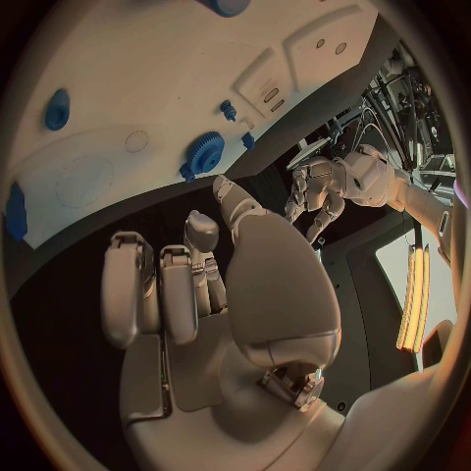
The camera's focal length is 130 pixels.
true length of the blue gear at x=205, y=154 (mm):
77
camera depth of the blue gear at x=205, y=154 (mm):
170
